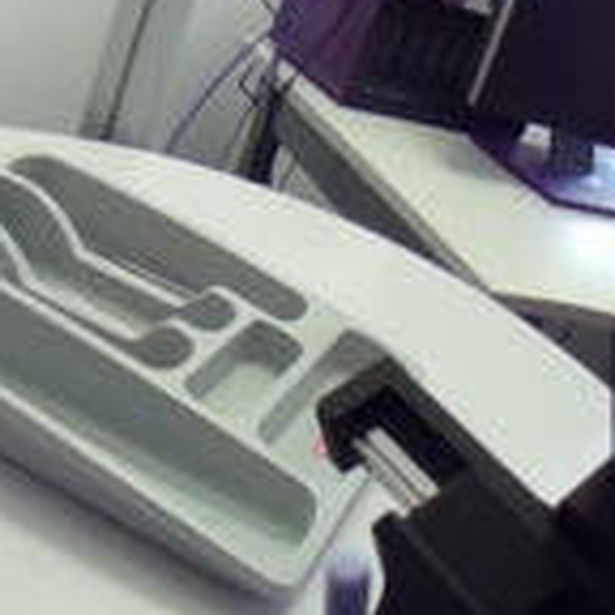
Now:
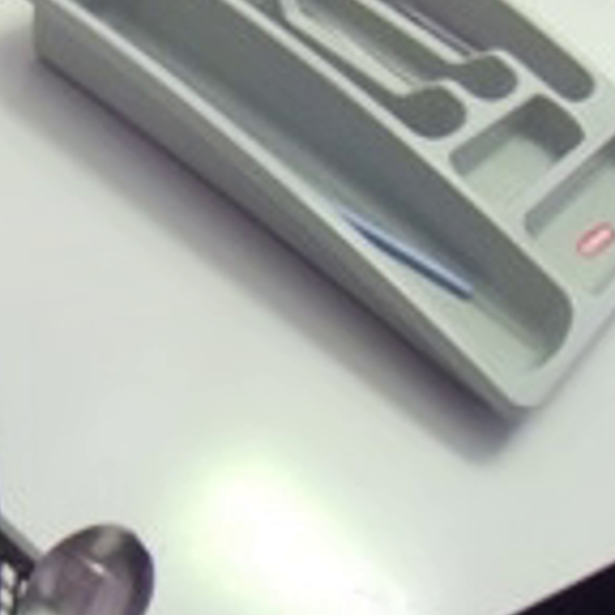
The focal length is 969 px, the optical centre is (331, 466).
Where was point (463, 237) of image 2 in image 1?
[206, 451]
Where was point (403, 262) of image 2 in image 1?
[155, 485]
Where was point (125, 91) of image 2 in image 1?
out of view
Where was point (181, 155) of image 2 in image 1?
out of view
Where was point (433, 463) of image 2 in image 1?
out of view
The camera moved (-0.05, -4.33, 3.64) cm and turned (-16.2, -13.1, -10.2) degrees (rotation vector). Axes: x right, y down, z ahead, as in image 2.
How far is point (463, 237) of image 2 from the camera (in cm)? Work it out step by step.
In image 1: (206, 451)
Lens distortion: too large to triangulate
Depth by eye ≈ 49.1 cm
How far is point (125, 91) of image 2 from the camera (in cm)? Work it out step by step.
In image 1: out of view, so can't triangulate
Depth by eye ≈ 46.9 cm
